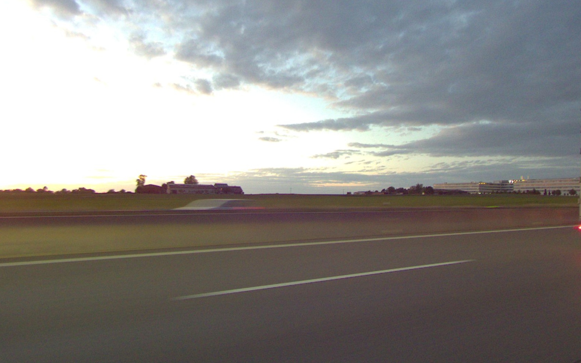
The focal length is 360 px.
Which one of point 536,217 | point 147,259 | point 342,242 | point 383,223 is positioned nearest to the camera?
point 147,259

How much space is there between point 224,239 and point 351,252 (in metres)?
3.38

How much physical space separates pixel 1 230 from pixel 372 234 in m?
10.4

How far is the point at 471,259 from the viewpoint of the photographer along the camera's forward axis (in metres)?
8.59

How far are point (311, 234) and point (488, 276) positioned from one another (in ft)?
18.0

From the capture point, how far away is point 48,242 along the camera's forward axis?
7.69 metres

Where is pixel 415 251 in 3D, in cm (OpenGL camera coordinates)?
(321, -173, -945)

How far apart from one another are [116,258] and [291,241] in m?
4.92

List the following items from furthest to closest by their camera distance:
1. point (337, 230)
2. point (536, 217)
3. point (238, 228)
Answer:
point (536, 217) → point (337, 230) → point (238, 228)

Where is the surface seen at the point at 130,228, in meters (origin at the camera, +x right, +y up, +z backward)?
(-3.89, -1.08, -8.65)

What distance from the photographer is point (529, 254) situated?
953 cm

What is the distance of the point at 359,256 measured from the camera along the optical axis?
27.9 ft

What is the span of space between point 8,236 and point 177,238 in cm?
352

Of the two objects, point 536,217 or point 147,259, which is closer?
point 147,259

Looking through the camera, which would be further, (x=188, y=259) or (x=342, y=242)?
(x=342, y=242)

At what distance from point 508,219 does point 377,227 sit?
28.6ft

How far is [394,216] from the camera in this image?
13696 mm

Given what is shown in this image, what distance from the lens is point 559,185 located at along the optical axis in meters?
10.2

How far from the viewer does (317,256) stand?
853cm

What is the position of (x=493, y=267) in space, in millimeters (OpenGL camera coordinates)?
(4218, -1717, -7689)

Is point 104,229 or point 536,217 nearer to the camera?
point 104,229

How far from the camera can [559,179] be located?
10227mm

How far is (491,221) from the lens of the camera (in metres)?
17.0
